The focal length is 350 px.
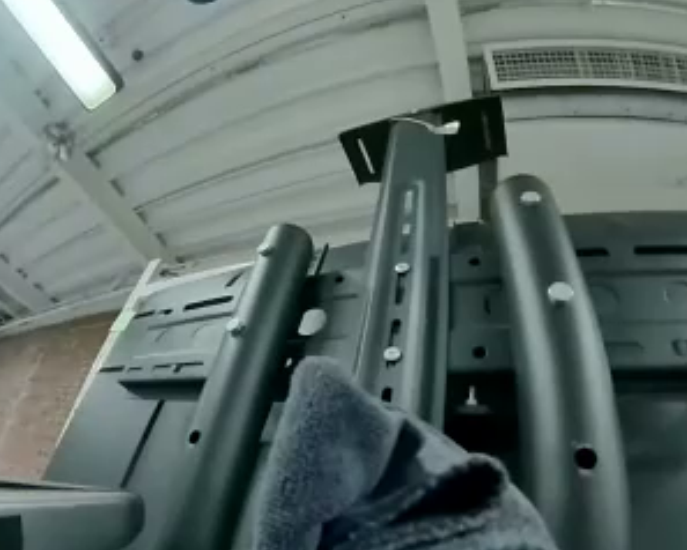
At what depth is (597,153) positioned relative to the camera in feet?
4.096

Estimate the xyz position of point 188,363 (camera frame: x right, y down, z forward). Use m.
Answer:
(-0.157, 0.084, 0.324)

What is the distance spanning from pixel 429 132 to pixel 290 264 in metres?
0.298

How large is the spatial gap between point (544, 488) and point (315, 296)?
0.244 metres

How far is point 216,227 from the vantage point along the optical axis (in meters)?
2.308

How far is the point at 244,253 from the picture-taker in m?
2.420

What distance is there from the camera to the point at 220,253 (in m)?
2.463

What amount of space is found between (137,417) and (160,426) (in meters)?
0.065

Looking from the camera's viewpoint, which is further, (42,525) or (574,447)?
(574,447)

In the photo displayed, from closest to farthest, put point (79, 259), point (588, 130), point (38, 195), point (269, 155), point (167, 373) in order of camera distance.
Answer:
point (167, 373) → point (588, 130) → point (269, 155) → point (38, 195) → point (79, 259)

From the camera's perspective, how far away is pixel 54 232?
247.6 cm

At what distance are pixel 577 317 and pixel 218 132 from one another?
1993 mm

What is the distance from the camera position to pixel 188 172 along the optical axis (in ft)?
6.653

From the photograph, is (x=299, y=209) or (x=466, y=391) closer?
(x=466, y=391)

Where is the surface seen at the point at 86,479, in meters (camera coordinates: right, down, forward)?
(-0.367, 0.268, 0.355)

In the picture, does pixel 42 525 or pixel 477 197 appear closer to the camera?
pixel 42 525

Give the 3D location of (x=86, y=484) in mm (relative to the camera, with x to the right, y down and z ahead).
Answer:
(-365, 272, 349)

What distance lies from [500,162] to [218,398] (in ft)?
4.844

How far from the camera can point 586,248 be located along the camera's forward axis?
1.347 feet

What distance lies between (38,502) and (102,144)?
2448mm

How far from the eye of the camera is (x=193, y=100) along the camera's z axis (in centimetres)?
170.7

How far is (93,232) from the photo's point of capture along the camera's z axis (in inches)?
95.62

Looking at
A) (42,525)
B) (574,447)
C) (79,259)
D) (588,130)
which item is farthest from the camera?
(79,259)
